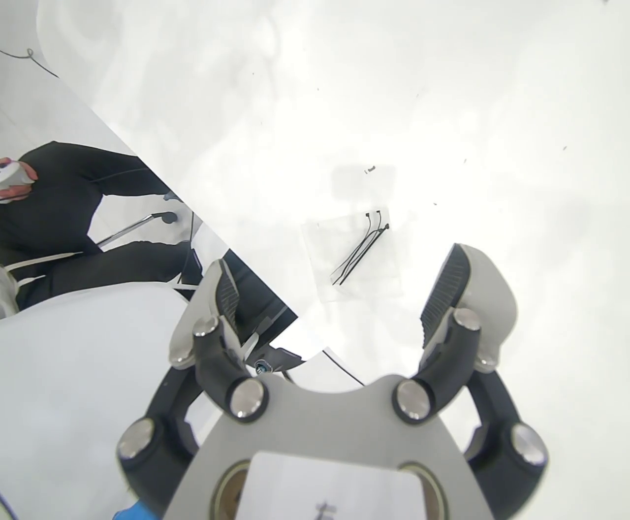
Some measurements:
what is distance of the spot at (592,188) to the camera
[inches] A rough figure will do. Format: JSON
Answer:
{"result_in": 8}
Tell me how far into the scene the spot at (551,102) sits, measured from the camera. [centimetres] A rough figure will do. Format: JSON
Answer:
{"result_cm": 19}
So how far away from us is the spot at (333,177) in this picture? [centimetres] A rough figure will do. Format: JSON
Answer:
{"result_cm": 25}
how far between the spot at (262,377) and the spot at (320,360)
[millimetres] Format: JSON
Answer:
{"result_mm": 1218}
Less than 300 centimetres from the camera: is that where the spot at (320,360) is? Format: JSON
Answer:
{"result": true}
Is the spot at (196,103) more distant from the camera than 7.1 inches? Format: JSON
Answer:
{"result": true}
